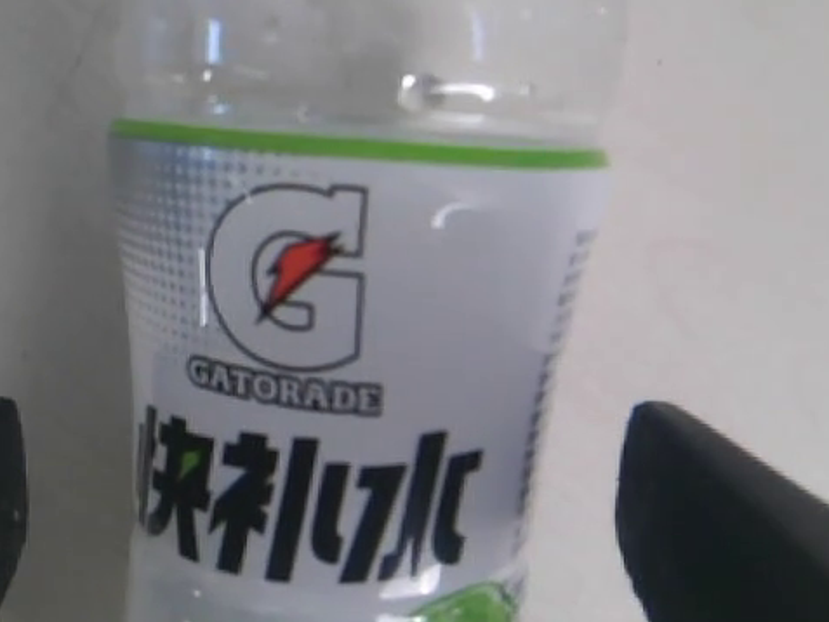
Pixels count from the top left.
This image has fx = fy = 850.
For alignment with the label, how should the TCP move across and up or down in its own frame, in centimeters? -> It needs 0 cm right and 3 cm up.
